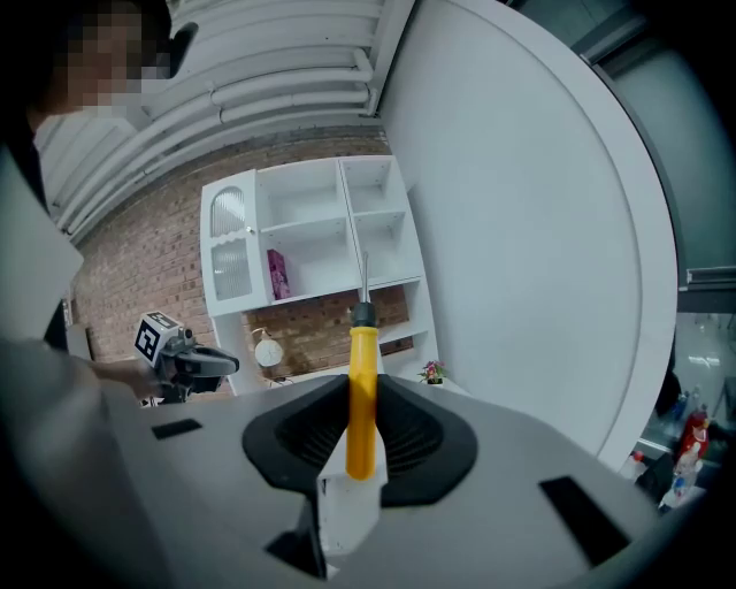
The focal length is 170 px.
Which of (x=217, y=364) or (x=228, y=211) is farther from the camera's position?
(x=228, y=211)

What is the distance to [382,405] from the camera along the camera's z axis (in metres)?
0.098

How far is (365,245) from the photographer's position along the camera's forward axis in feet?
3.287

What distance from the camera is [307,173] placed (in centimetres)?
79.1

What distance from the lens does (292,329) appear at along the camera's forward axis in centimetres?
99.5

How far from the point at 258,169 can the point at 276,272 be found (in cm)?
87.8

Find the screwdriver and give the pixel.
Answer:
(361, 397)

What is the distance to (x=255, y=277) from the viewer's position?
2.146ft

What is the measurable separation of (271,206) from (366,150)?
2.756 ft

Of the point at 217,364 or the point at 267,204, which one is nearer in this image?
the point at 217,364

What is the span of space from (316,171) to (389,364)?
1175 mm

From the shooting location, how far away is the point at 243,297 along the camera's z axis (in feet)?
2.106

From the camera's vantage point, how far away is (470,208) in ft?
2.031

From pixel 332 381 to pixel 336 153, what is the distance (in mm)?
1470

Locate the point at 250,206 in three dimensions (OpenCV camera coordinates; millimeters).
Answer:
(-542, -383, 650)

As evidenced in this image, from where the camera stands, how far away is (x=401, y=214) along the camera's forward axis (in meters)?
0.834

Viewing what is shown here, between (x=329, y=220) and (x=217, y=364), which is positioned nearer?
(x=217, y=364)

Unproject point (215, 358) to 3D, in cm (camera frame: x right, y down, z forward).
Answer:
(-25.9, 11.4, 22.3)
